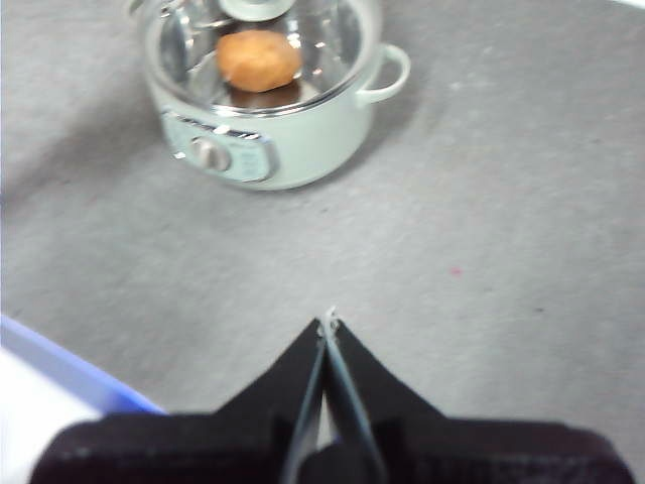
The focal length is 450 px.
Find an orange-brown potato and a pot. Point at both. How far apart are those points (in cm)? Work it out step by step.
Orange-brown potato: pixel (259, 57), depth ≈ 48.4 cm
Pot: pixel (301, 142), depth ≈ 44.1 cm
Offset in the image plane ≈ 11.0 cm
Depth offset = 48.4 - 44.1 = 4.3 cm
Straight-line distance = sqrt(offset in the image plane^2 + depth offset^2) = sqrt(11.0^2 + 4.3^2) = 11.8 cm
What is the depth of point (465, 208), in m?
0.517
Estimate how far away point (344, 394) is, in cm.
9.5
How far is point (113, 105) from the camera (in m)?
0.579
